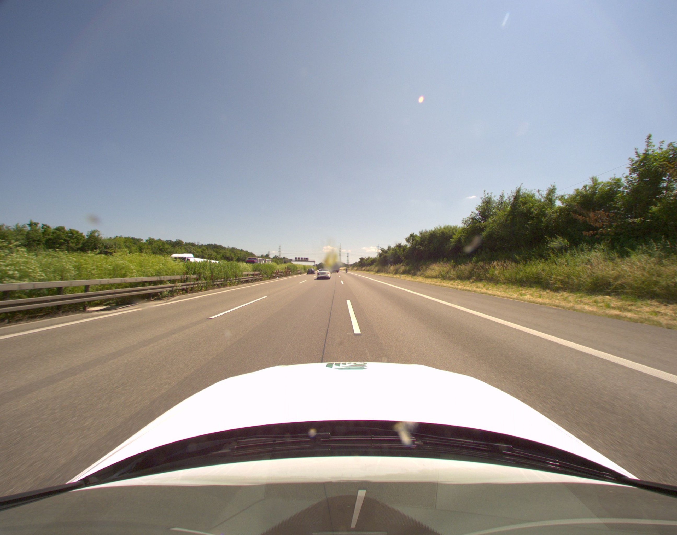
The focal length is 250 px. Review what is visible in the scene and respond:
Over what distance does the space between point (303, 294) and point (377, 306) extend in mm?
6250

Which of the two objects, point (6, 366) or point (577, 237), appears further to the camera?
point (577, 237)

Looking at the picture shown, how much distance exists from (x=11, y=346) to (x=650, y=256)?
67.6 ft

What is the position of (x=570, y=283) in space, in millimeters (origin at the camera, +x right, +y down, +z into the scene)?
(11278, 839, 12592)

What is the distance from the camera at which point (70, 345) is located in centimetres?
530

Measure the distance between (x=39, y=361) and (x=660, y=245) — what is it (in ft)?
68.0

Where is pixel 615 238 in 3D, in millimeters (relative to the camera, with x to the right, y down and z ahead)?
(15126, -1532, 14072)

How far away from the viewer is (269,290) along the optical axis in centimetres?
1853

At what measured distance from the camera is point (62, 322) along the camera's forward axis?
24.9ft

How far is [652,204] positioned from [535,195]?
24.9ft

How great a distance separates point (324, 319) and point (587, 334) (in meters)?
6.23

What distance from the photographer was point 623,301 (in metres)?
9.54

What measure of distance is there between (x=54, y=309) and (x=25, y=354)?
20.3 ft

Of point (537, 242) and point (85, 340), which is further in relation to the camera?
point (537, 242)

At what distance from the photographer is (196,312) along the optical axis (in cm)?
923

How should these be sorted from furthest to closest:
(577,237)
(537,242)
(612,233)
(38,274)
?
(537,242)
(577,237)
(612,233)
(38,274)

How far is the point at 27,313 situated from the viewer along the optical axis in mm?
8027

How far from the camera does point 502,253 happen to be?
22.4 m

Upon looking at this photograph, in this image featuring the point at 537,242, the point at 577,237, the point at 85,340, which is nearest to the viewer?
the point at 85,340

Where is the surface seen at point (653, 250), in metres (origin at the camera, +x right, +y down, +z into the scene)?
(13.05, -0.65, 10.66)

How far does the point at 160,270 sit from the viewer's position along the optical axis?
12.9 m

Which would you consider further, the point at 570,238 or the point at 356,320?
the point at 570,238

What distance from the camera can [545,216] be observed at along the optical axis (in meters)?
18.6
